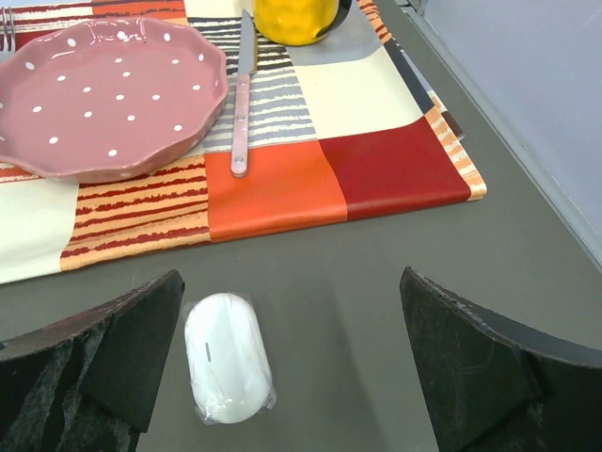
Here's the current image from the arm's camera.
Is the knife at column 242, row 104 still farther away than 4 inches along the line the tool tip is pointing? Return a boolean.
true
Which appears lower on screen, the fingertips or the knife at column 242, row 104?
the fingertips
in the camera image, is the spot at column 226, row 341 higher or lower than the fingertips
lower
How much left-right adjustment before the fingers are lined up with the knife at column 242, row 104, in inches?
left: 1.8 inches
